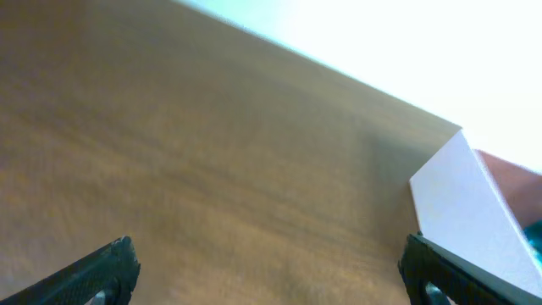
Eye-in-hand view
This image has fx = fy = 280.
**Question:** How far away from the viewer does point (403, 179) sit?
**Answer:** 0.363 m.

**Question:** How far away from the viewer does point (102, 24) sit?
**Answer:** 0.405 m.

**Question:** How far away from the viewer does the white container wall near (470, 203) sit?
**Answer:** 0.252 m.

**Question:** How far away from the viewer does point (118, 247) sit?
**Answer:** 0.085 m.

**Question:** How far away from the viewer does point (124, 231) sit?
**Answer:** 0.202 m.

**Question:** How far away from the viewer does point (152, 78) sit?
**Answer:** 0.348 m.

